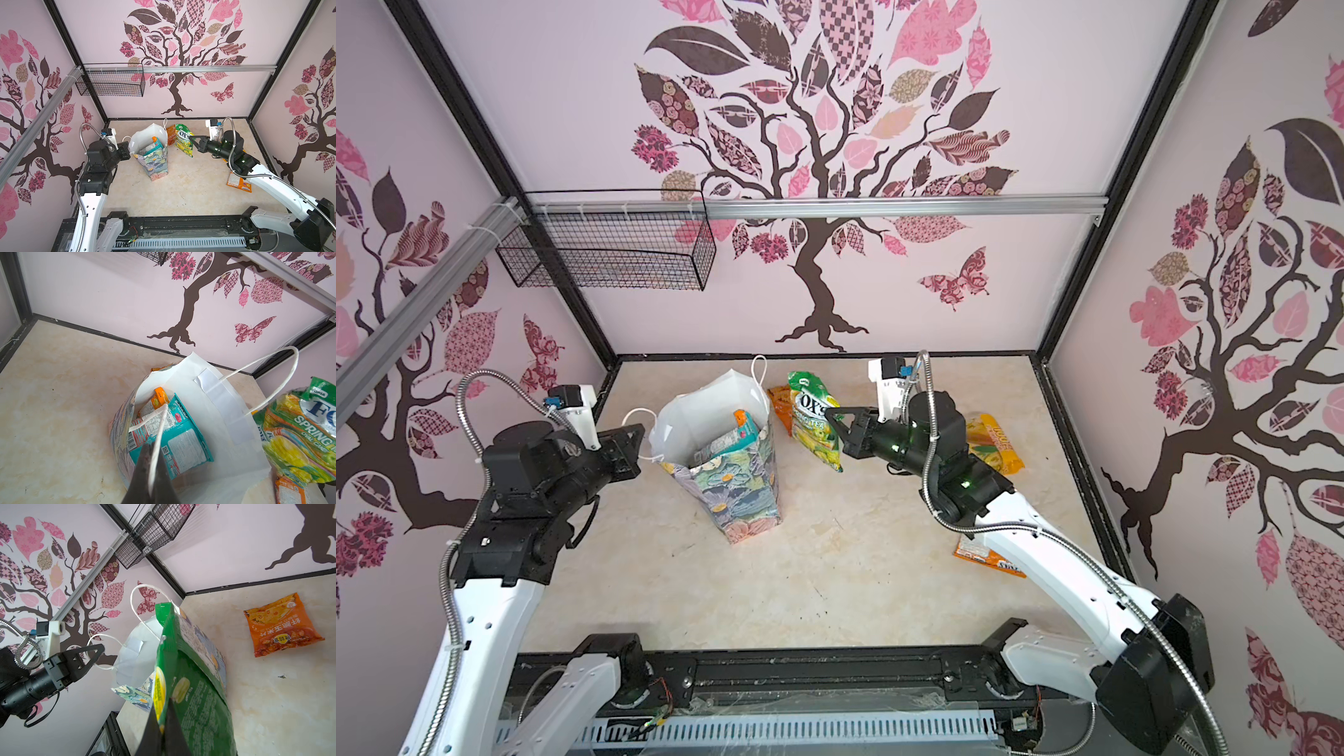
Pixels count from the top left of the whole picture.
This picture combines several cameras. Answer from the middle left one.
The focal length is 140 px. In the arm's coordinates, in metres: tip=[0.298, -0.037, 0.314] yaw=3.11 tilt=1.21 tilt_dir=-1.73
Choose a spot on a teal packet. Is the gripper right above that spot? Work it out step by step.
Teal packet: pixel (184, 445)
Going straight down, the gripper lands at: (101, 490)
Gap right in the image ≈ 0.125 m
Gap up in the image ≈ 0.054 m
Image right, in the arm's axes = (cos(yaw), sin(yaw)) = (cos(3.11), sin(3.11)) = (-1.000, 0.032)
Image up, in the arm's axes = (-sin(yaw), cos(yaw)) = (-0.032, -1.000)
Move = gap right × image right + gap up × image up = 0.125 × (-1.000, 0.032) + 0.054 × (-0.032, -1.000) = (-0.127, -0.050) m
Goal = tip + move = (0.298, -0.037) + (-0.127, -0.050) = (0.171, -0.087) m
Length of the move = √((-0.127)² + (-0.050)²) = 0.136 m
Lined up (within 0.02 m)? 0.136 ≥ 0.02, so no
